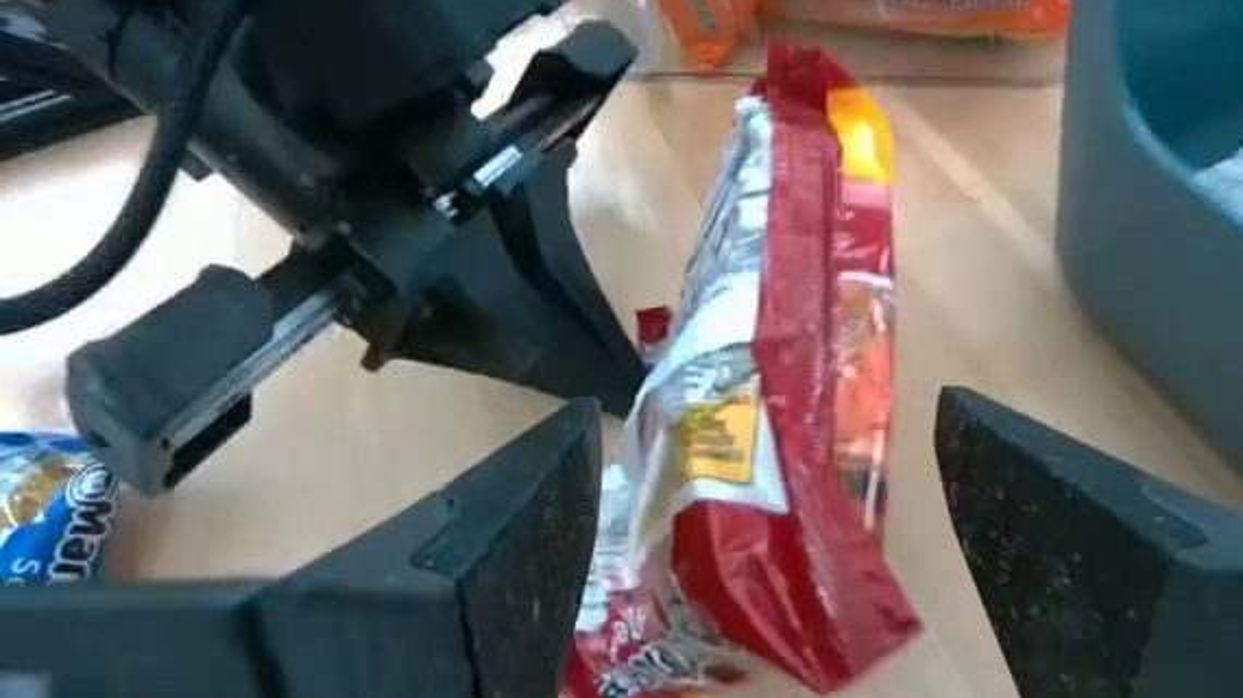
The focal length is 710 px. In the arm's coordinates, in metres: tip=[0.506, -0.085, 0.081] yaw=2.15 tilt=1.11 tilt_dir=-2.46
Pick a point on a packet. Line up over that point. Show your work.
Packet: pixel (55, 480)
Spot straight below the gripper: (808, 622)
Error right in the image ≈ -0.206 m
Error up in the image ≈ 0.039 m
Image right, in the arm's axes = (cos(yaw), sin(yaw)) = (cos(2.15), sin(2.15)) = (-0.547, 0.837)
Image up, in the arm's axes = (-sin(yaw), cos(yaw)) = (-0.837, -0.547)
Move = error right * image right + error up * image up = -0.206 * (-0.547, 0.837) + 0.039 * (-0.837, -0.547) = (0.080, -0.194) m
New position = tip + move = (0.506, -0.085) + (0.080, -0.194) = (0.586, -0.279) m
Distance to move = sqrt(0.080^2 + (-0.194)^2) = 0.210 m
Lined up to begin with (within 0.02 m)? 0.210 >= 0.02, so no
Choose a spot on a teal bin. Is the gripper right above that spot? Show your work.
Teal bin: pixel (1233, 22)
Spot straight below the gripper: (808, 622)
Error right in the image ≈ 0.142 m
Error up in the image ≈ 0.140 m
Image right, in the arm's axes = (cos(yaw), sin(yaw)) = (cos(2.15), sin(2.15)) = (-0.547, 0.837)
Image up, in the arm's axes = (-sin(yaw), cos(yaw)) = (-0.837, -0.547)
Move = error right * image right + error up * image up = 0.142 * (-0.547, 0.837) + 0.140 * (-0.837, -0.547) = (-0.195, 0.042) m
New position = tip + move = (0.506, -0.085) + (-0.195, 0.042) = (0.311, -0.043) m
Distance to move = sqrt((-0.195)^2 + 0.042^2) = 0.199 m
Lined up (within 0.02 m)? 0.199 >= 0.02, so no
